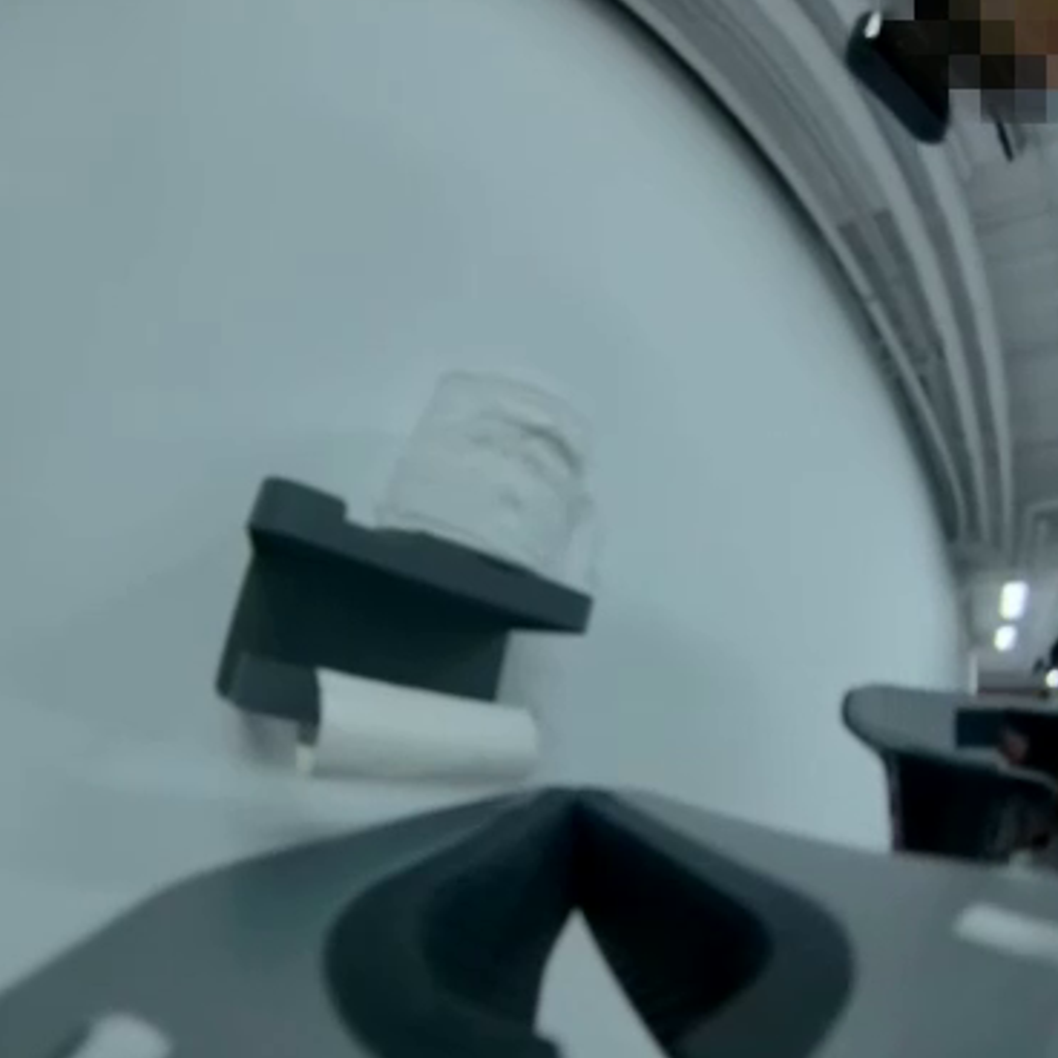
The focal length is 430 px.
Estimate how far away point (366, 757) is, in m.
0.148
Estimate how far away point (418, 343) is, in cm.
27.5
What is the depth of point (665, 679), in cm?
40.1
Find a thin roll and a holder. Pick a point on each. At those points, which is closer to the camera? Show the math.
Thin roll: at (421, 740), depth ≈ 16.3 cm
Holder: at (403, 613), depth ≈ 24.8 cm
Compare the depths: 16.3 < 24.8
Closer to the camera: thin roll
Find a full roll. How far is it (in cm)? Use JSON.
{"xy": [490, 470], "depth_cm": 19.4}
